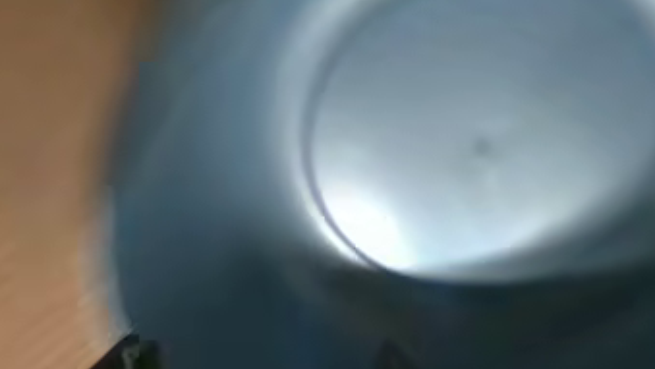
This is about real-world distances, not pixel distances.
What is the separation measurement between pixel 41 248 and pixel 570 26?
16.1 cm

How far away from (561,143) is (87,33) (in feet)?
0.424

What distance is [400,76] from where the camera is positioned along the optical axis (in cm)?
16.6

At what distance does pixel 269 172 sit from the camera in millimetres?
171

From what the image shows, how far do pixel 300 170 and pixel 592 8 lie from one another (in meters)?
0.084

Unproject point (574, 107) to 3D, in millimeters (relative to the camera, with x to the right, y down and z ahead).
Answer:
(65, -21, 173)

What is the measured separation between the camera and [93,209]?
0.177 meters

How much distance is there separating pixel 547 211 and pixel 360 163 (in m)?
0.055

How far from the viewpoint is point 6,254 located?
7.26 inches

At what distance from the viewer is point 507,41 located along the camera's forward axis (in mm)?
164

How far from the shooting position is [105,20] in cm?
15.2

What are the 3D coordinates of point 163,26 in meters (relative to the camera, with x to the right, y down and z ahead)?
(-0.041, -0.040, 0.153)

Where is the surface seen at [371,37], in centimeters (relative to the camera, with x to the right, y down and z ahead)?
(1.1, -3.8, 16.1)

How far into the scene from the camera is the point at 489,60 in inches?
6.52

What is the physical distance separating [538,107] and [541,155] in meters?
0.014

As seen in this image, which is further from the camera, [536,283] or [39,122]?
[536,283]

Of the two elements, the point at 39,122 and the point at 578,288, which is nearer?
the point at 39,122

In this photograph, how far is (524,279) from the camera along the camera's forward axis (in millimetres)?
186

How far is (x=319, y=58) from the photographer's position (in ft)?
0.538

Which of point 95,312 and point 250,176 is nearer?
point 250,176
